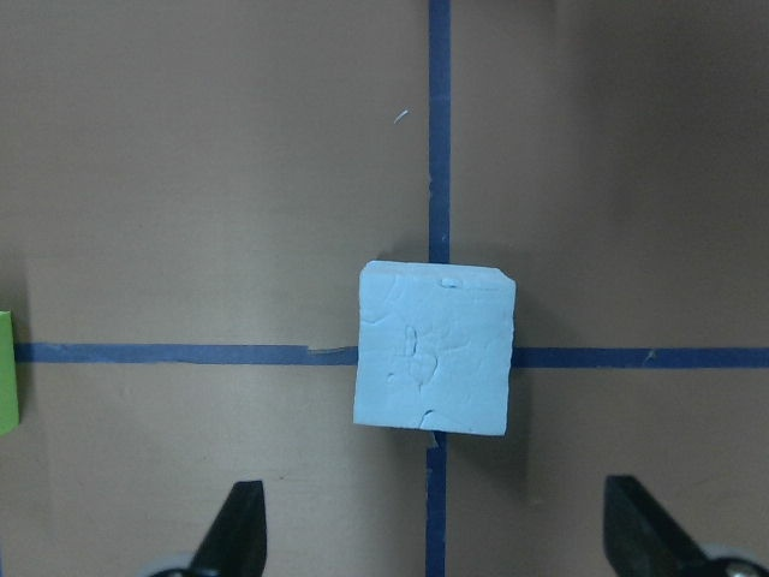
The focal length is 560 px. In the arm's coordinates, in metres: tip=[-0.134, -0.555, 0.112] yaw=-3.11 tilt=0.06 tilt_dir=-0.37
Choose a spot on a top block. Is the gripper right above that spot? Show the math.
Top block: at (436, 321)
Spot straight below the gripper: (428, 428)
Offset right in the image: about 0.003 m
Offset up in the image: about 0.041 m
Image right, in the arm's axes = (cos(yaw), sin(yaw)) = (cos(-3.11), sin(-3.11)) = (-1.000, -0.032)
Image up, in the arm's axes = (-sin(yaw), cos(yaw)) = (0.032, -1.000)
Move = offset right * image right + offset up * image up = 0.003 * (-1.000, -0.032) + 0.041 * (0.032, -1.000) = (-0.002, -0.041) m
New position = tip + move = (-0.134, -0.555) + (-0.002, -0.041) = (-0.136, -0.596) m
Length of the move = sqrt((-0.002)^2 + (-0.041)^2) = 0.041 m
Lined up (within 0.02 m)? 0.041 >= 0.02, so no
